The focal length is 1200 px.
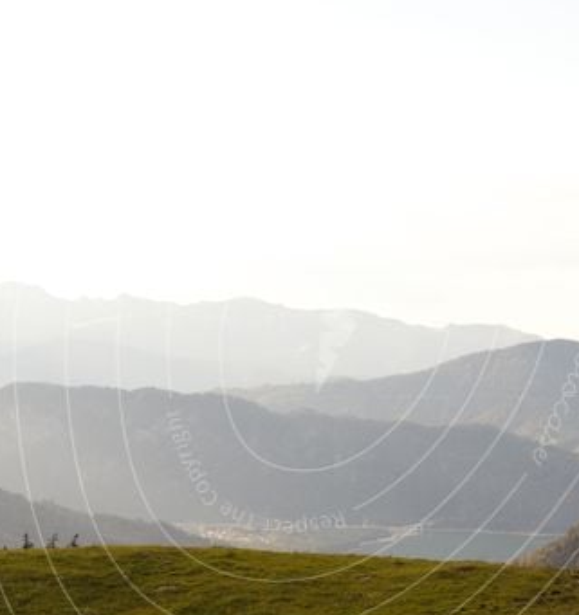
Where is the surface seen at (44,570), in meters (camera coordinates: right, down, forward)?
(-9.49, 10.27, 46.15)

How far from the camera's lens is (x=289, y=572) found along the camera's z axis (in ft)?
160

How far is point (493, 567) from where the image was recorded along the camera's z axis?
4557 cm

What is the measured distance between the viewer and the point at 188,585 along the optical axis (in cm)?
4469

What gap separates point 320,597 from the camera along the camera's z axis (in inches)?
1635

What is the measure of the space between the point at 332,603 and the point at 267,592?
3730mm

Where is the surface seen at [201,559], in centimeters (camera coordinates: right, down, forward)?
(-375, 1080, 5041)

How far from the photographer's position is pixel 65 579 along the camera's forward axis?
146 ft

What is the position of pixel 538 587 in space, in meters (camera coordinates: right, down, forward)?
(8.58, 9.68, 40.44)

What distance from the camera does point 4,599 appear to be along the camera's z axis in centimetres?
4081

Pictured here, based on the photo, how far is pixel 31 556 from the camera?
48.6m

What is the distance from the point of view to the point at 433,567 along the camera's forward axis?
4673cm

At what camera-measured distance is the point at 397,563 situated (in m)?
49.6
